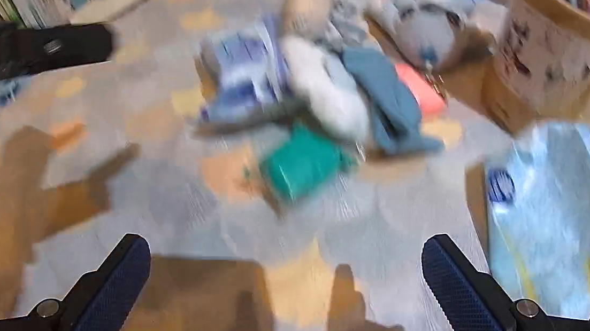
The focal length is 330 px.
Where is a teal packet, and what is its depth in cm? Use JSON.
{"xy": [301, 167], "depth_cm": 18.9}
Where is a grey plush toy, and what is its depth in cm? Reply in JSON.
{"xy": [431, 26], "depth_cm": 24.6}
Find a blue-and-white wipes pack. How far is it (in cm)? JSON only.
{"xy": [244, 64], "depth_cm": 22.5}
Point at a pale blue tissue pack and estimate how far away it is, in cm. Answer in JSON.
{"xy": [557, 224], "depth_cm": 13.2}
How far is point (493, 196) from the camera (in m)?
0.166
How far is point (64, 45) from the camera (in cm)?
10.7
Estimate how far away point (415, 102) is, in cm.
21.0
